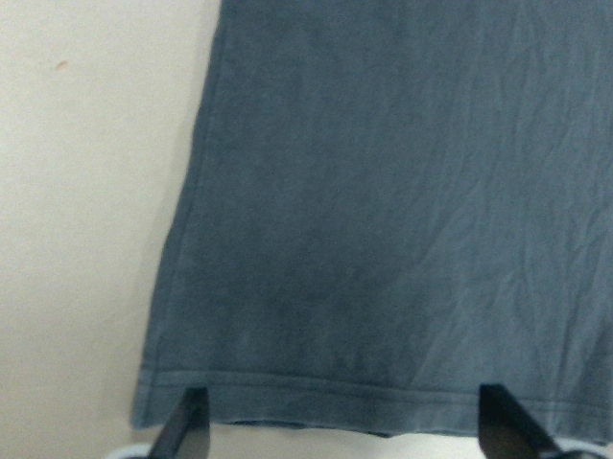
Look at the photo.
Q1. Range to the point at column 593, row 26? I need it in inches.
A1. Approximately 12.5 inches.

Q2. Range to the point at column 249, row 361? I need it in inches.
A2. Approximately 9.3 inches.

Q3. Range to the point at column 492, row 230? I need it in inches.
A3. Approximately 10.7 inches.

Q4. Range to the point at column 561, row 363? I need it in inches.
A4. Approximately 10.4 inches.

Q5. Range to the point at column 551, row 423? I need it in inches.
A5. Approximately 10.1 inches.

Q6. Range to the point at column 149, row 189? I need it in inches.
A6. Approximately 9.3 inches.

